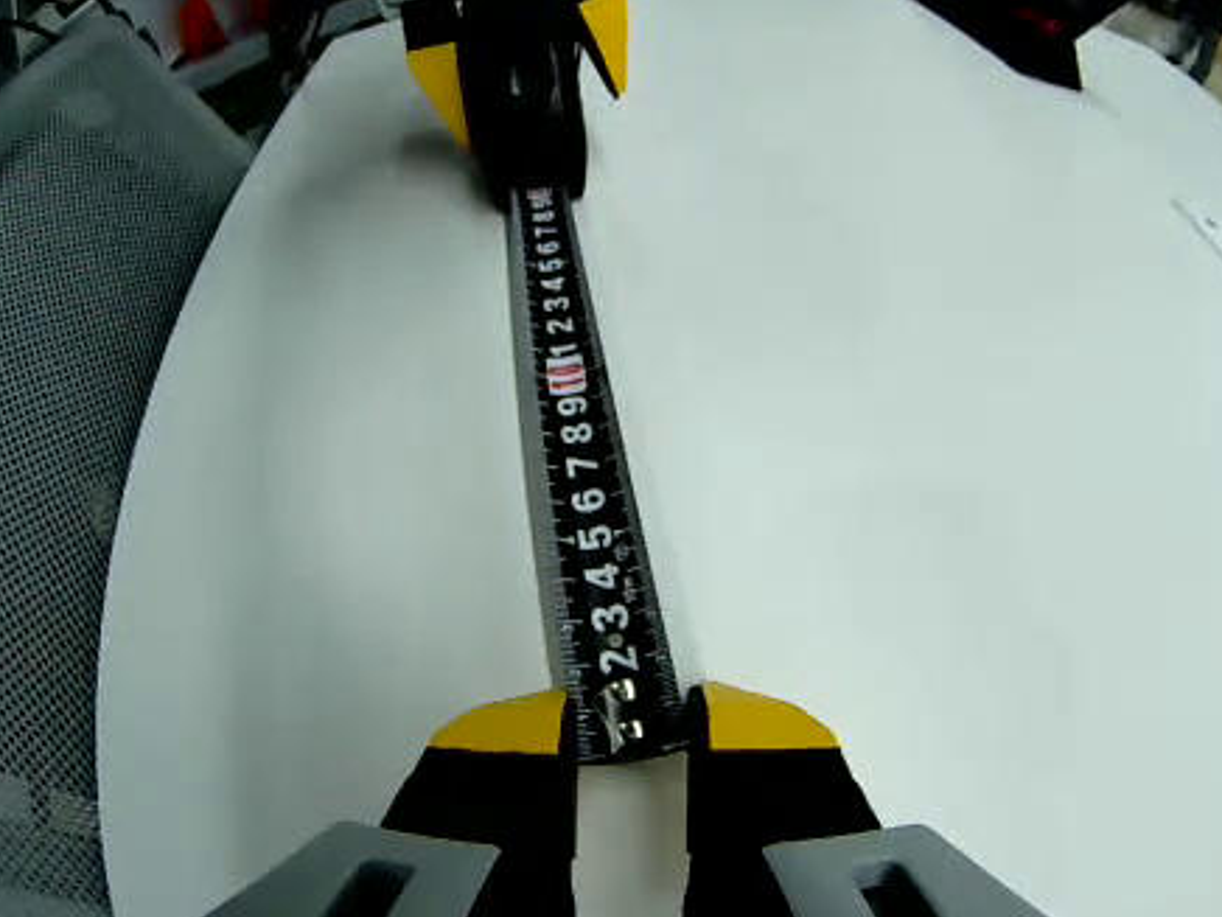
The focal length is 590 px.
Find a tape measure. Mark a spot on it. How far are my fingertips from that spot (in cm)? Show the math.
Where the fingertips would meet: pixel (653, 665), depth ~ 12.5 cm
Tape measure: pixel (601, 595), depth ~ 12.9 cm
Ahead = object depth - fingertip depth = 12.9 - 12.5 = 0.4 cm
Right of the fingertips ~ -1.2 cm
Down from the fingertips ~ -1.6 cm
Distance = sqrt(ahead**2 + right**2 + down**2) = sqrt(0.4**2 + (-1.2)**2 + (-1.6)**2) = 2.0 cm
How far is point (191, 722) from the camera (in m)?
0.11
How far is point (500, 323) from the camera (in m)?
0.19
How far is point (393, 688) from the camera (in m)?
0.12
